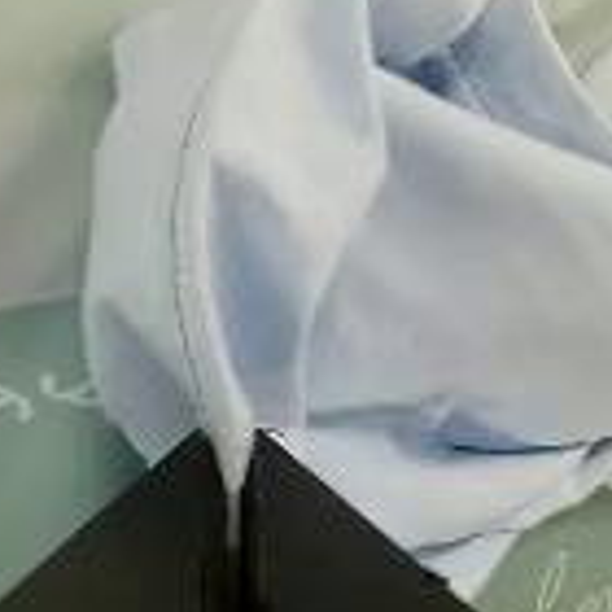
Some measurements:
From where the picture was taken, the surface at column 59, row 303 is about 0.205 meters away.
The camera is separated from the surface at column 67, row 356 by 0.207 meters.
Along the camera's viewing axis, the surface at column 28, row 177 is 0.197 meters out.
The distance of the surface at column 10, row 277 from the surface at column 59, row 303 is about 0.012 meters.
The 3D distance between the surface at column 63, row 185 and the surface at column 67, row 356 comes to 0.034 meters.
